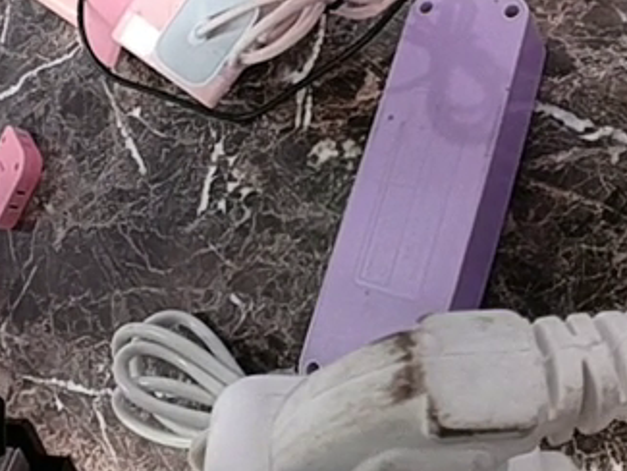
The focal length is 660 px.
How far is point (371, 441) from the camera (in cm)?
7.7
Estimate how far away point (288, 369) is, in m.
0.288
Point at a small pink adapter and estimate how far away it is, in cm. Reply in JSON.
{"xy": [14, 166], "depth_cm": 40.7}
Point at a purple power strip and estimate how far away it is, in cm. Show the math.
Position in the image: (435, 180)
Opposite edges: (359, 168), (503, 211)
Size in the image = sqrt((503 - 359)^2 + (211 - 168)^2) = 150 px
Actual size ≈ 5.4 cm
Depth = focal length * actual size / size in the image = 660 * 5.4 / 150 = 23.8 cm
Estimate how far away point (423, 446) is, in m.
0.077
